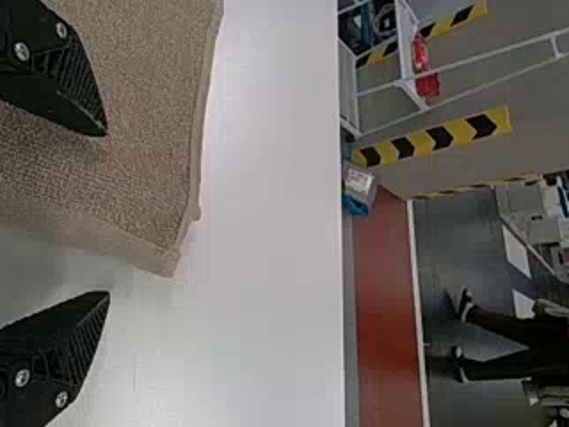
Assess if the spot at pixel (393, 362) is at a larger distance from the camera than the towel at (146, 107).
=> yes
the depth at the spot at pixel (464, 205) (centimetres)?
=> 447 centimetres
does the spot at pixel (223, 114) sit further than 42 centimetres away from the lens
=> no
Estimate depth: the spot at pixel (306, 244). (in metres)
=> 0.36 metres
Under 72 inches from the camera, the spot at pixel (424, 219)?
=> no
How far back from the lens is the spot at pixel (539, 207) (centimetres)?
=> 610 centimetres
